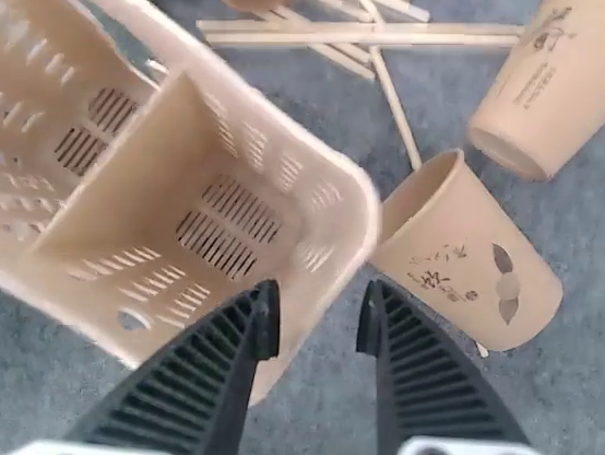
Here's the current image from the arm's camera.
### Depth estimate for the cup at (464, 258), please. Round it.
22 cm.

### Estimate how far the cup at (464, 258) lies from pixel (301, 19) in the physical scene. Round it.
16 cm.

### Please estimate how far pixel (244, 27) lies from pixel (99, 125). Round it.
10 cm.

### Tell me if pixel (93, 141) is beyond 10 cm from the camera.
Yep.

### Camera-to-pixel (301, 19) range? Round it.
28 cm.

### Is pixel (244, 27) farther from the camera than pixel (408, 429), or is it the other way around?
Pixel (244, 27).

